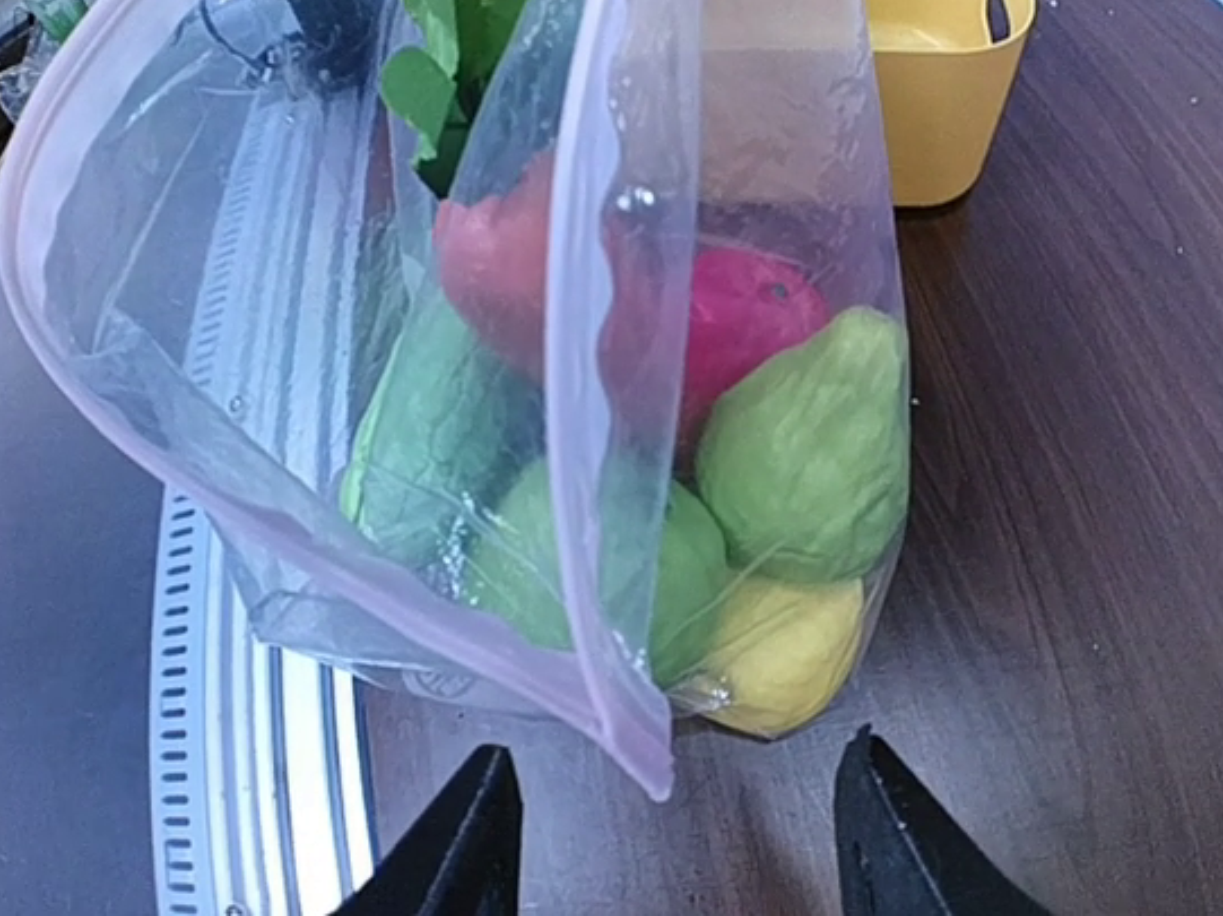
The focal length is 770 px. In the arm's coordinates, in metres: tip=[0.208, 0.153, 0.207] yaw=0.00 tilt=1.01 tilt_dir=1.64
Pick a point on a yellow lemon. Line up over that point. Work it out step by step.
Yellow lemon: at (785, 650)
Spot straight below the gripper: (743, 804)
Gap right in the picture ≈ 0.017 m
Gap up in the picture ≈ 0.044 m
Picture right, in the arm's axes = (cos(yaw), sin(yaw)) = (cos(0.00), sin(0.00)) = (1.000, 0.000)
Picture up, in the arm's axes = (-sin(yaw), cos(yaw)) = (0.000, 1.000)
Move = gap right × picture right + gap up × picture up = 0.017 × (1.000, 0.000) + 0.044 × (0.000, 1.000) = (0.017, 0.044) m
Goal = tip + move = (0.208, 0.153) + (0.017, 0.044) = (0.225, 0.197) m
Length of the move = √(0.017² + 0.044²) = 0.047 m
Already lined up (within 0.02 m)? 0.047 ≥ 0.02, so no
